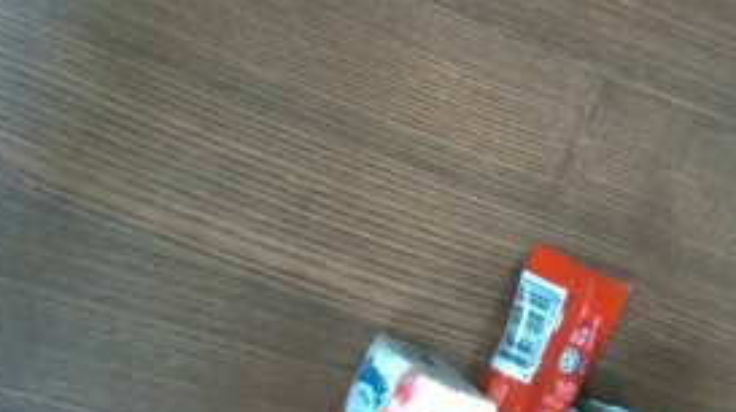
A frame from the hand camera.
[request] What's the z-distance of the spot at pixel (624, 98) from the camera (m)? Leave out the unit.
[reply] 0.288
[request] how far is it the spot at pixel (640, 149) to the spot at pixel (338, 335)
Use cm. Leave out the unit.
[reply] 11.8
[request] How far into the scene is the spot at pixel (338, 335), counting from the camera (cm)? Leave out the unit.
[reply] 27.9
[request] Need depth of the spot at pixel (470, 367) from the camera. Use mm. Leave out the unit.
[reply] 286
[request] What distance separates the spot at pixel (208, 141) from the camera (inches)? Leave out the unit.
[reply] 10.6
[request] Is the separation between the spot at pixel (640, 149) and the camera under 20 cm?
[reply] No.
